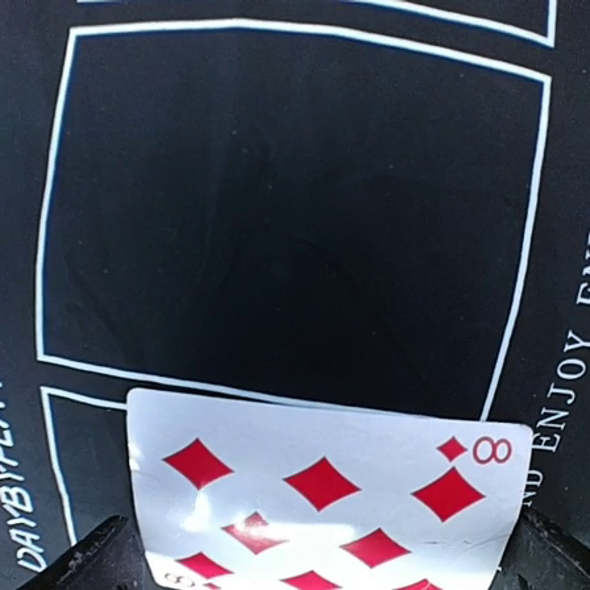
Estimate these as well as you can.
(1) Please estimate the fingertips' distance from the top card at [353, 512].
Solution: 1.5 cm
